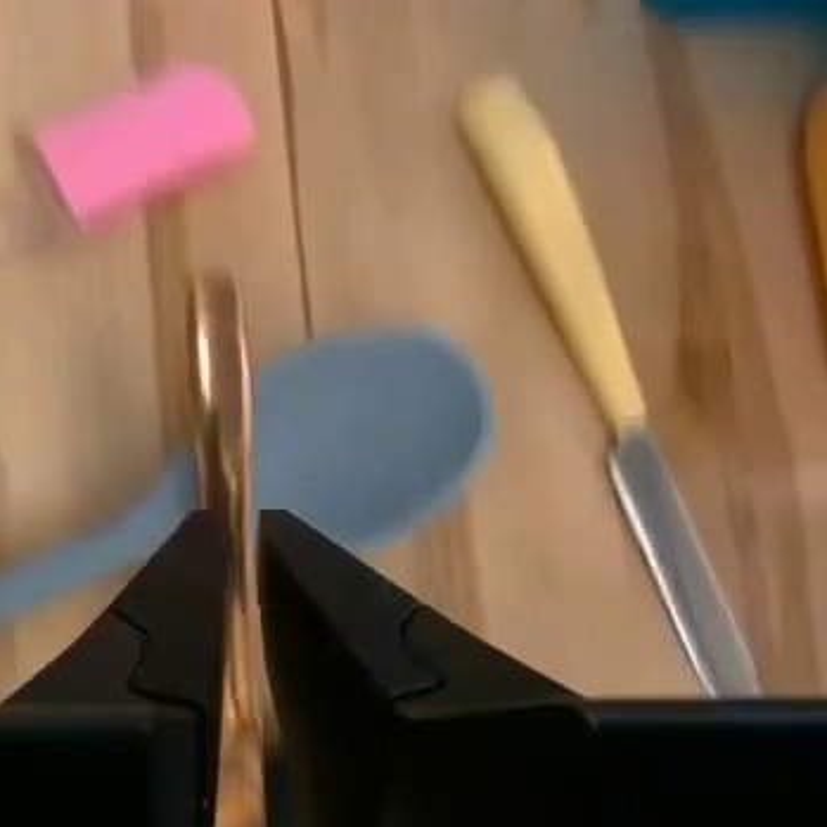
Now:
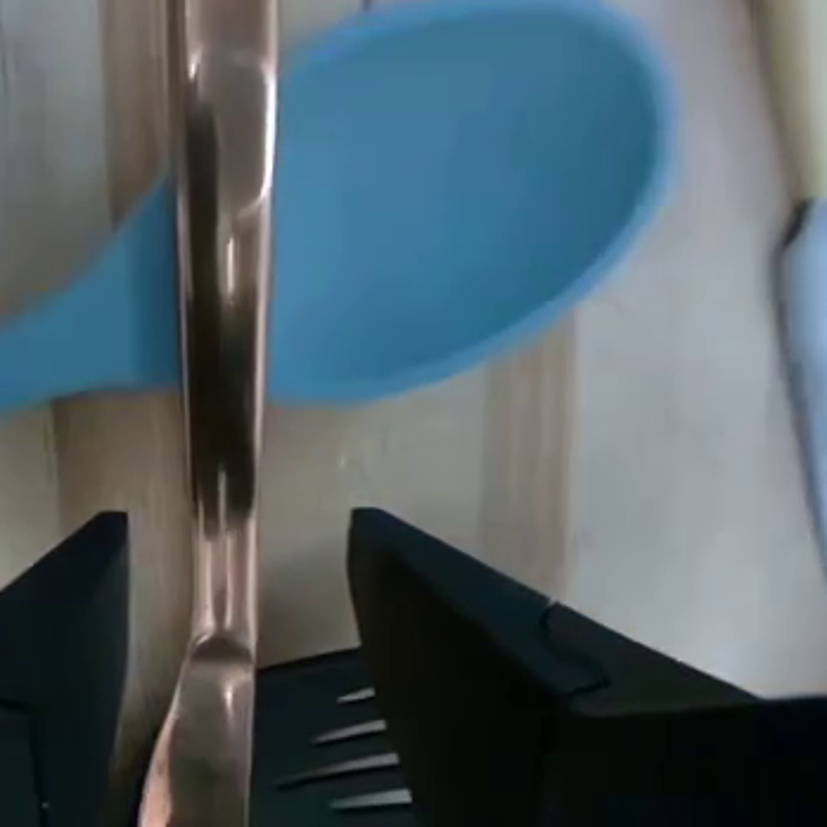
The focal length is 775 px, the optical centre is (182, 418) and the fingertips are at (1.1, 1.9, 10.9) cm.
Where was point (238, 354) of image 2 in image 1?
[239, 534]
